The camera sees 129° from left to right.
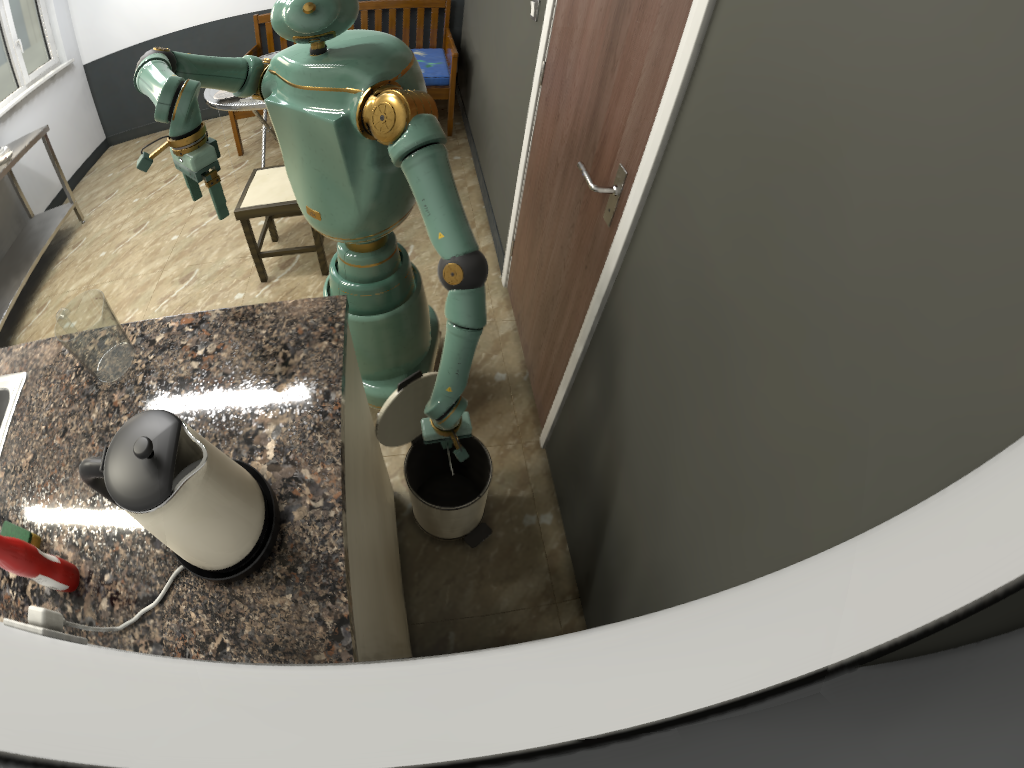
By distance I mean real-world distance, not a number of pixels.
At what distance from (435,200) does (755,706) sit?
34.89 inches

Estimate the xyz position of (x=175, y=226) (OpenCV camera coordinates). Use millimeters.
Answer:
(-2094, -980, 2180)

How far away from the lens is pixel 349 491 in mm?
661

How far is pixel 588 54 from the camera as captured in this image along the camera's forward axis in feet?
3.073

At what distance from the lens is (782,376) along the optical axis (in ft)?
1.696

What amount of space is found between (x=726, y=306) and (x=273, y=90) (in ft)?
3.356

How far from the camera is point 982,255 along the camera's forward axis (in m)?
0.227

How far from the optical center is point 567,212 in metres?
1.241

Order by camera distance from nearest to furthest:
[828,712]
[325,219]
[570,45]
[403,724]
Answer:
[403,724] → [828,712] → [325,219] → [570,45]

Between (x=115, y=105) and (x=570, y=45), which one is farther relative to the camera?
(x=115, y=105)

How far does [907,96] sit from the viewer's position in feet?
0.840

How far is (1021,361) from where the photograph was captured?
0.201 m

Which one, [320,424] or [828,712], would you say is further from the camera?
[320,424]

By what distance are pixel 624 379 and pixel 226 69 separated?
1.146 m

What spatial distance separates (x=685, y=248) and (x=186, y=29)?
4357 mm

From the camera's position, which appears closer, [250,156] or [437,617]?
[437,617]

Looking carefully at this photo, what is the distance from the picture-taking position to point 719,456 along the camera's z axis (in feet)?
2.180

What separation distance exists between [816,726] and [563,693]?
454 millimetres

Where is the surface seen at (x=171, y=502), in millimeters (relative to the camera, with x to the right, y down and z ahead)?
(-339, 118, 356)

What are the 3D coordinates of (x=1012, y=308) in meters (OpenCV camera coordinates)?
(0.409, -0.062, 0.205)

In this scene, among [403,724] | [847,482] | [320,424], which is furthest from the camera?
[320,424]

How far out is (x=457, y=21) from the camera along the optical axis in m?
2.946

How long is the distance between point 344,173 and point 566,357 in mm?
829
